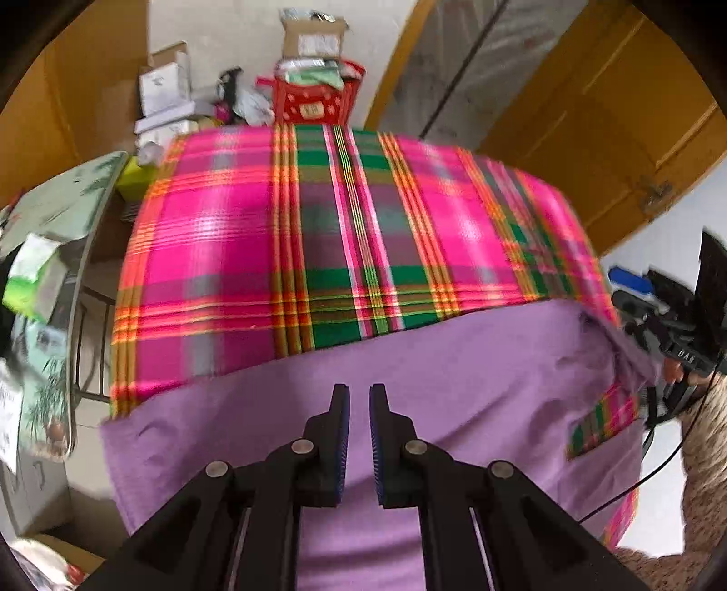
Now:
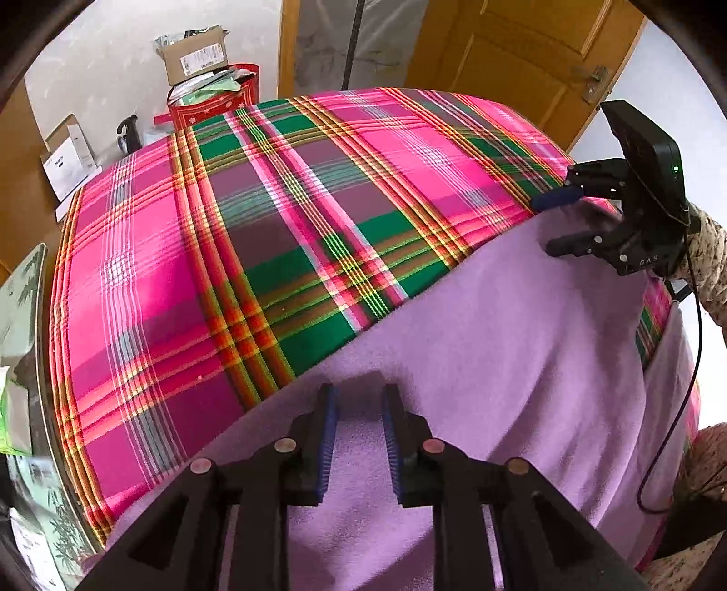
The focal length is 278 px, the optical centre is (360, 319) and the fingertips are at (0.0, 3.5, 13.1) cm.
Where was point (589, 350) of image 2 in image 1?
[525, 414]
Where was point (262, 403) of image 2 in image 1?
[289, 357]
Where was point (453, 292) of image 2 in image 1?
[433, 336]
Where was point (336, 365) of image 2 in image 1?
[342, 351]
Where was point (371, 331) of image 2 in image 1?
[372, 340]
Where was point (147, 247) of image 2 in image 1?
[238, 220]
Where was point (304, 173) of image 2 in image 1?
[368, 210]
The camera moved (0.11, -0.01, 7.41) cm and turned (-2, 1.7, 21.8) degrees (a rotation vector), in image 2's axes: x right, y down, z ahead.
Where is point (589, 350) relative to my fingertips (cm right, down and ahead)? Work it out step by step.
Same point in image 1: (525, 414)
Lens distortion: too large to triangulate
Depth ~ 15.6 cm
Right of the camera ~ 17.2 cm
Down from the camera ~ 2.4 cm
Offset = (right, down, depth) - fingertips = (17.2, 2.4, 15.6) - (0.0, 3.5, 13.1) = (17.2, -1.1, 2.5) cm
If I closed now, would that point be between the fingertips? no
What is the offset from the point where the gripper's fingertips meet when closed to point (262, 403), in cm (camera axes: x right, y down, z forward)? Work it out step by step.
Same point in image 1: (289, 357)
Lens distortion: too large to triangulate
Depth ~ 11.5 cm
Right of the camera ~ -4.4 cm
Down from the camera ~ 3.7 cm
Offset = (right, down, depth) - fingertips = (-4.4, 3.7, 11.5) - (0.0, 3.5, 13.1) = (-4.4, 0.2, -1.6) cm
If I closed now, would that point be between the fingertips? maybe
